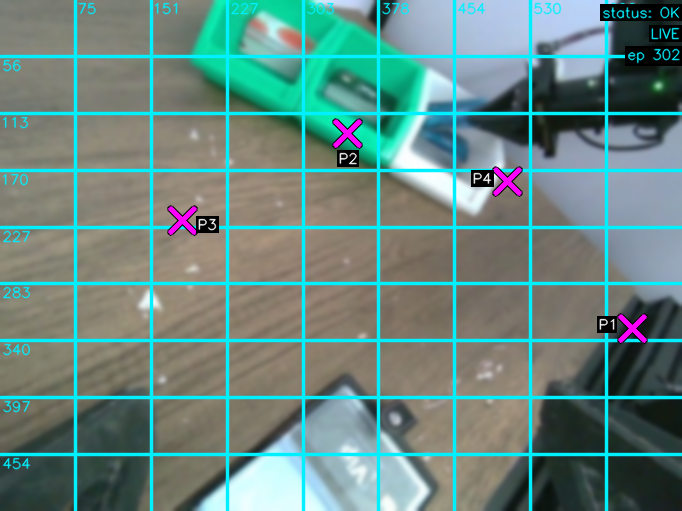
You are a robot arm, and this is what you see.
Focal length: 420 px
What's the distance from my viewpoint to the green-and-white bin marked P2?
46.4 centimeters
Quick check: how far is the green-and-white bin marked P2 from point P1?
45.6 centimeters
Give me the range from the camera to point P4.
64.1 centimeters
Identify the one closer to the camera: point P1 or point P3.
point P3
